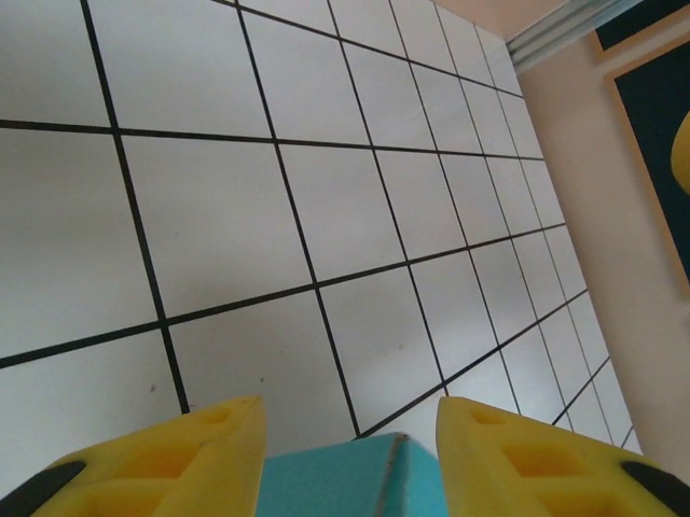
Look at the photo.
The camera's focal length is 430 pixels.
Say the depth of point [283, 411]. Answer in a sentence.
Point [283, 411] appears at a camera distance of 23.7 centimetres.
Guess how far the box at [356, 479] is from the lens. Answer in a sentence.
The depth of the box at [356, 479] is 11.5 centimetres.
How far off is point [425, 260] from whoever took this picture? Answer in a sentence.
Point [425, 260] is at a depth of 36.4 centimetres.
